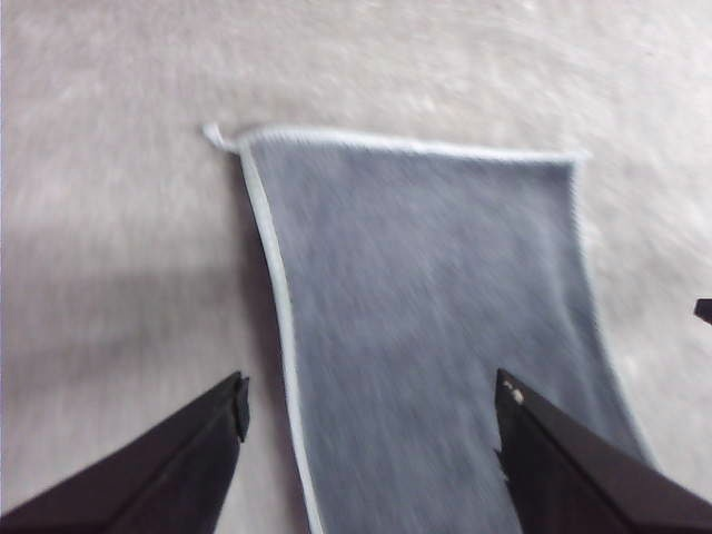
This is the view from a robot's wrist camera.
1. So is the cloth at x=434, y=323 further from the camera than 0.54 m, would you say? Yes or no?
no
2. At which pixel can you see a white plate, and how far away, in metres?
white plate not visible
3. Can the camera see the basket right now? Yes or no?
no
